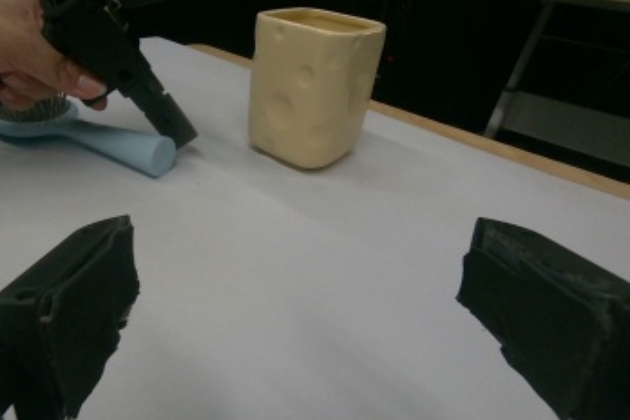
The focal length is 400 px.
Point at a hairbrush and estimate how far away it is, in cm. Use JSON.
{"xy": [142, 151], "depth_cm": 29.7}
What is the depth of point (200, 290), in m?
0.216
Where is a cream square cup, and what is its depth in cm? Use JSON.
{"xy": [319, 46], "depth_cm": 27.1}
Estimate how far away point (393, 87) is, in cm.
169.4
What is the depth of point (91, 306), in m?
0.073
